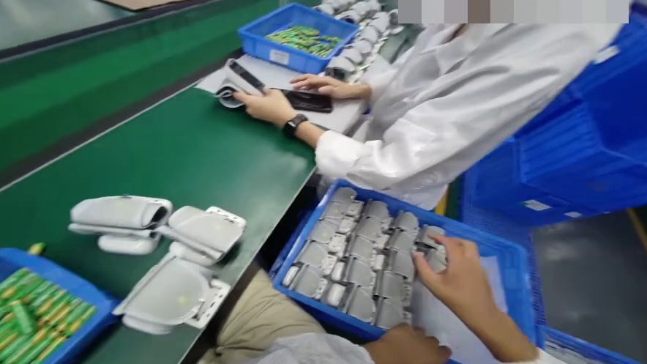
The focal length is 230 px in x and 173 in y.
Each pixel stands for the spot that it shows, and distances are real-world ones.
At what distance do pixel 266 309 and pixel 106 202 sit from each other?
32.5cm

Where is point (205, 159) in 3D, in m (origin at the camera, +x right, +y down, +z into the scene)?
(-0.261, -0.066, 0.479)

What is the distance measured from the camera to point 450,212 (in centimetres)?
168.2

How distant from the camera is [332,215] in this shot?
57.0 cm

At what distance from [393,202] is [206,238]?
21.96 inches

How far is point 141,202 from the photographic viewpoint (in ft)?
0.737

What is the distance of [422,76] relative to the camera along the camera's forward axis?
48.8 cm

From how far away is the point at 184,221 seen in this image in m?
0.222

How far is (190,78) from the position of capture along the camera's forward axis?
578mm

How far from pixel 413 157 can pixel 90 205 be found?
0.416 meters

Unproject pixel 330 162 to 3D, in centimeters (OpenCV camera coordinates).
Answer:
(0.9, -4.3, 42.5)

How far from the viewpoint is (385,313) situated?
18.42 inches

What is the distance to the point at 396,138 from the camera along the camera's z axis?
404mm

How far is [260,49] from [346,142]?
0.452 meters

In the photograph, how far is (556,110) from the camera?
1516mm

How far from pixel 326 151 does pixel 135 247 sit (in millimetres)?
344

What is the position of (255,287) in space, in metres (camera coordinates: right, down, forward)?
(-0.124, 0.259, 0.383)

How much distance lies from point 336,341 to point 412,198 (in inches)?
20.10
